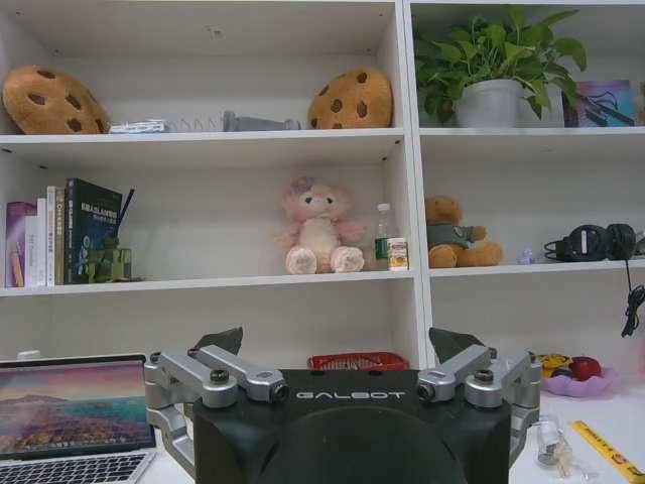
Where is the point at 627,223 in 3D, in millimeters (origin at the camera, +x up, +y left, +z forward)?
(70, -982, 1236)

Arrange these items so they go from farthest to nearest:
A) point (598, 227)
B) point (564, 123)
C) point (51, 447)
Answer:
1. point (564, 123)
2. point (598, 227)
3. point (51, 447)

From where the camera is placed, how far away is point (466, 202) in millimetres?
1212

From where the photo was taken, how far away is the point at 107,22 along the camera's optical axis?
100.3 cm

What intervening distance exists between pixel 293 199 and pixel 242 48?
0.479 m

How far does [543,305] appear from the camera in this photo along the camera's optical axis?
119.2 cm

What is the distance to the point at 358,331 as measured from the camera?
3.758 feet

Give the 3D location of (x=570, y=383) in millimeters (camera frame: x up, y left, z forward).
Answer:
(-349, -638, 983)

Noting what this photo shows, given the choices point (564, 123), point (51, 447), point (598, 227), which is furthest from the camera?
point (564, 123)

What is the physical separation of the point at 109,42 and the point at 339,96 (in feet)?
2.153

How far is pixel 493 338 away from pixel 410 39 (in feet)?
2.846

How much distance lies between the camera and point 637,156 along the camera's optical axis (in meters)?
1.224

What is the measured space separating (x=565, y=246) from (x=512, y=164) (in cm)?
30.6

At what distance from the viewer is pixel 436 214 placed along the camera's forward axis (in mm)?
1093

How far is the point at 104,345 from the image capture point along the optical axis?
109.0 cm

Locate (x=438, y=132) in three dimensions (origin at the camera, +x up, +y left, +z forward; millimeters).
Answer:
(278, -298, 965)

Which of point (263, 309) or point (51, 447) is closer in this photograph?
point (51, 447)

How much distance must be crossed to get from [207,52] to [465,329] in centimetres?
112.1

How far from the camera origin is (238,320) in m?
1.121

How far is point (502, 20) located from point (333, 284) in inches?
33.77

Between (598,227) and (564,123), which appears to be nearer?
(598,227)

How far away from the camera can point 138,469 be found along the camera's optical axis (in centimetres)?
69.8

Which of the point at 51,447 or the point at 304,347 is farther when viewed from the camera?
the point at 304,347
